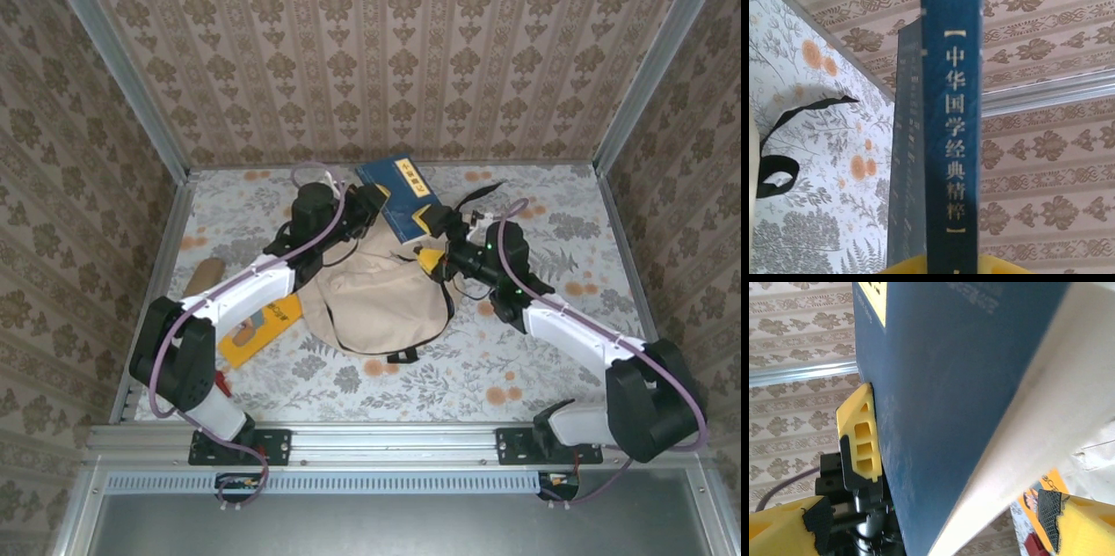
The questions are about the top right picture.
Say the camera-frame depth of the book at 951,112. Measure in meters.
approximately 0.059 m

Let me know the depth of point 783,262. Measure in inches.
approximately 14.7 in

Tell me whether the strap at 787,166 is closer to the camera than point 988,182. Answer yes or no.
yes

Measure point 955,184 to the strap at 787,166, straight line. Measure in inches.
approximately 13.8 in

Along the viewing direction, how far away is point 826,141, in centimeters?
approximately 48.1 cm

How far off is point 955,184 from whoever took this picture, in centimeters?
approximately 6.1 cm

